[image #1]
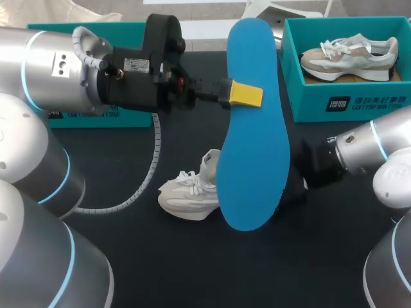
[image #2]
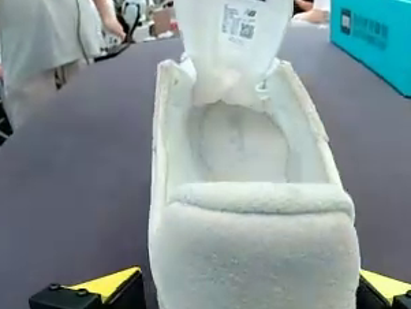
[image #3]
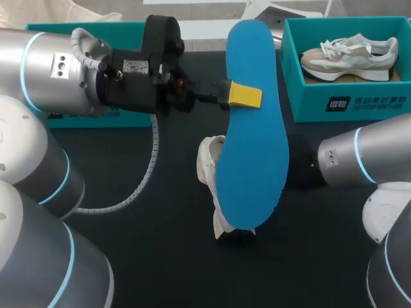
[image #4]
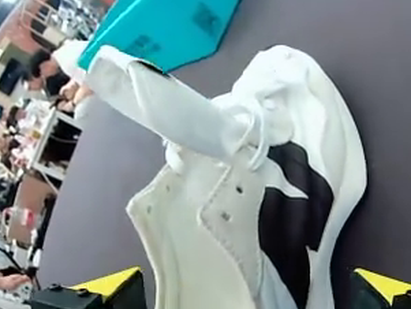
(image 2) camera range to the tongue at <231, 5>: 0.157 m
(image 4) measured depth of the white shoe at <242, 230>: 0.124 m
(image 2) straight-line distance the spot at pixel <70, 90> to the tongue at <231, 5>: 0.515 m
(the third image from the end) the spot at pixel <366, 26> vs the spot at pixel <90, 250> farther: the spot at pixel <366, 26>
